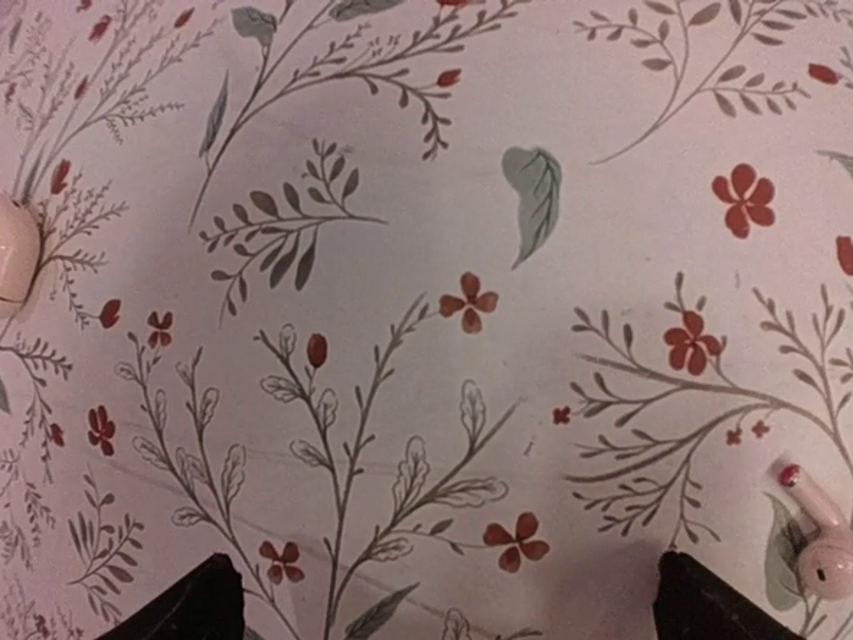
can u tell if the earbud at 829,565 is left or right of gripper right
